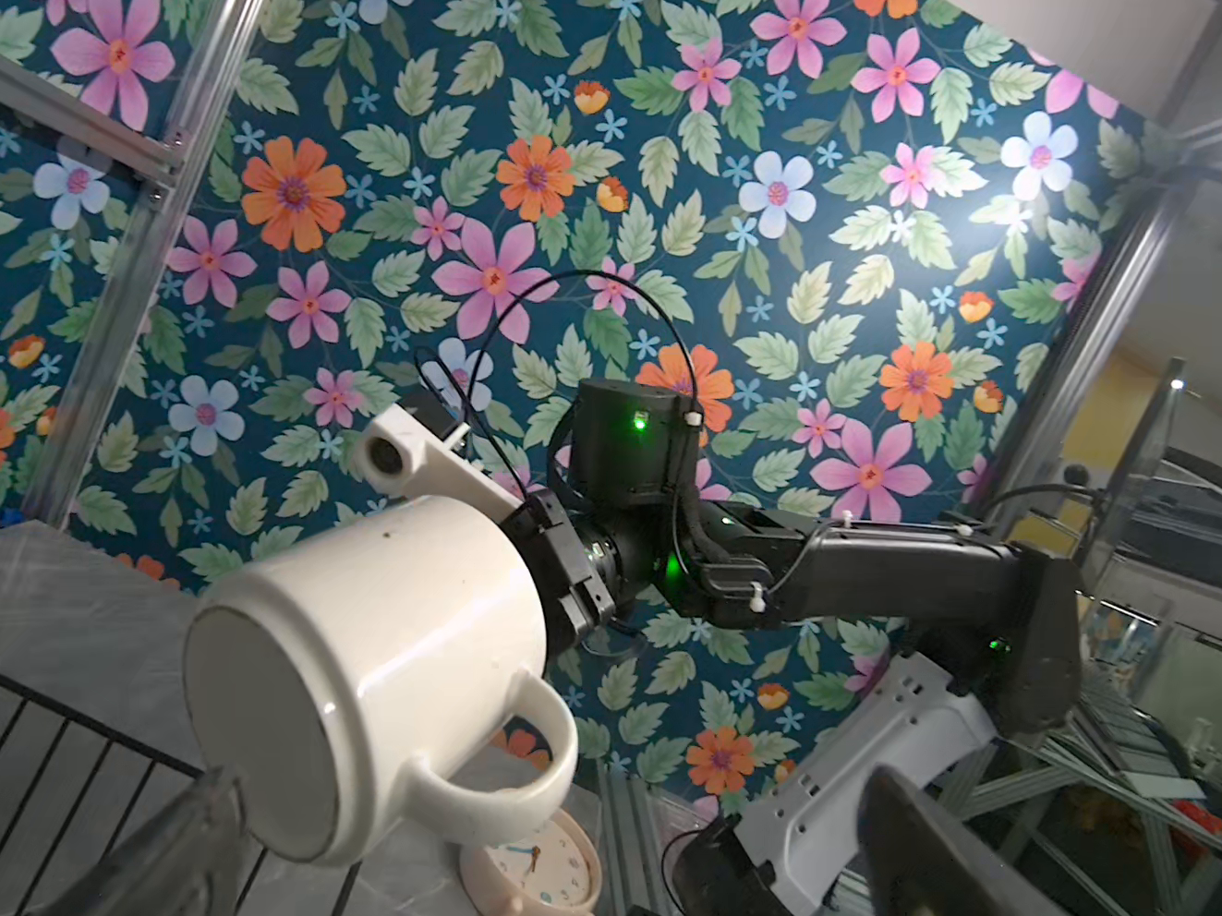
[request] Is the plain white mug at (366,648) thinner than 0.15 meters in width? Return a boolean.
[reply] True
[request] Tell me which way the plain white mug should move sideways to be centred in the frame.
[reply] Right.
